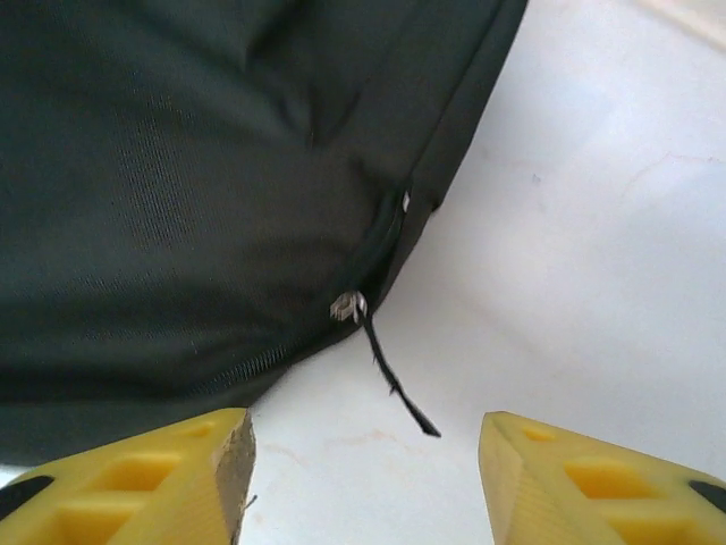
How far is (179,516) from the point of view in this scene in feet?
0.198

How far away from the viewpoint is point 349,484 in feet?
0.788

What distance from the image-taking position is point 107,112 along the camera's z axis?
0.616 ft

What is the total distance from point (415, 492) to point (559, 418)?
0.323ft

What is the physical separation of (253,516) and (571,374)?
8.01 inches

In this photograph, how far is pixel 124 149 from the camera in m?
0.188

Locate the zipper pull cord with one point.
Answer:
[391,380]

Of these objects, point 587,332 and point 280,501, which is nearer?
point 280,501

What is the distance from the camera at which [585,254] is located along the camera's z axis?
0.307 m

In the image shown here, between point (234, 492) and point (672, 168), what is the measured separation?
0.393 meters

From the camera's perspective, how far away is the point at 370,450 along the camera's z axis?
0.812 feet

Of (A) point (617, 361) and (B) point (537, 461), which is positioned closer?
(B) point (537, 461)

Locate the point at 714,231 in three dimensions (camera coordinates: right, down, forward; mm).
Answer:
(265, -30, 328)

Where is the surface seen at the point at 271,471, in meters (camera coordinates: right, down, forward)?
(-0.047, 0.108, 0.238)

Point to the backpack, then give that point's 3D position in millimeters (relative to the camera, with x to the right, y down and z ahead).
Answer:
[169,169], at (-83, -44, 193)

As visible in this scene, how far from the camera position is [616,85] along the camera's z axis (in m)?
0.367

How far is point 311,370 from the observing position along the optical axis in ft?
0.848

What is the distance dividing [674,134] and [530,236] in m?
0.169

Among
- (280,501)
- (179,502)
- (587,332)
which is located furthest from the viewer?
(587,332)

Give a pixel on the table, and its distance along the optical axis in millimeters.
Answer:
(590, 226), 316 millimeters
